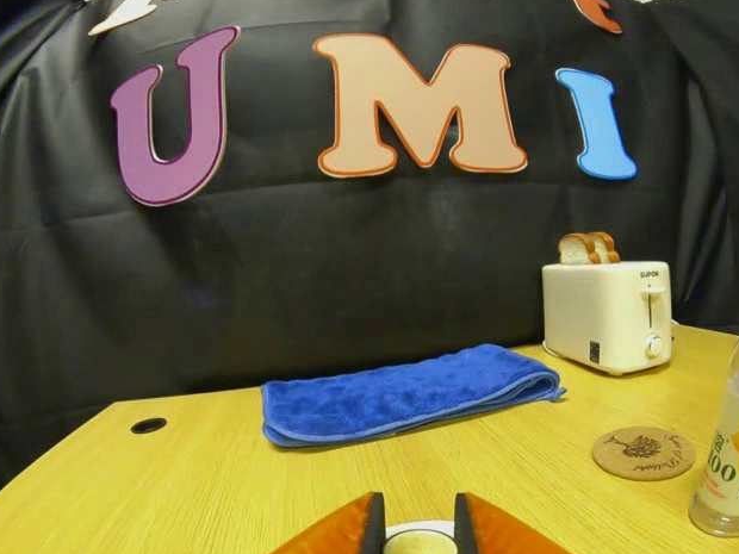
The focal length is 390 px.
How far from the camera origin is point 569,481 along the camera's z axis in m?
0.203

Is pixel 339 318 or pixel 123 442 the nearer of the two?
pixel 123 442

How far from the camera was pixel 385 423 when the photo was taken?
0.339 m

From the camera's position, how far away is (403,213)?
1.861 feet

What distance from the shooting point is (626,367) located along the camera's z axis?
38.2 centimetres

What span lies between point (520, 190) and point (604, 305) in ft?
0.897

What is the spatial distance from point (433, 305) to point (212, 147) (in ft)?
1.399

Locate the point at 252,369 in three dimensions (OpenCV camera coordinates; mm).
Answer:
(-186, 157, 559)

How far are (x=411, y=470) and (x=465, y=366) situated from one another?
8.38 inches

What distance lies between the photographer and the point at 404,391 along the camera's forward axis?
391 mm

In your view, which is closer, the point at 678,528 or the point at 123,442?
the point at 678,528

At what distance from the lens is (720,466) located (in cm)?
10.7

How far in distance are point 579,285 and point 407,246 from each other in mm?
259

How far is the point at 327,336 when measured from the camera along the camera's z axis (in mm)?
568

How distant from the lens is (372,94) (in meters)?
0.540

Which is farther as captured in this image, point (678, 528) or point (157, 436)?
point (157, 436)

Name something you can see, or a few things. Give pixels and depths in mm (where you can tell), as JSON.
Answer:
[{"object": "coaster", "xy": [643, 453], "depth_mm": 206}, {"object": "wooden table", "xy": [160, 495], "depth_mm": 238}, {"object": "teacup lid", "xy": [421, 553]}]

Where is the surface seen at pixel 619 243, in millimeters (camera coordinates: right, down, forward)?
(449, -87, 591)
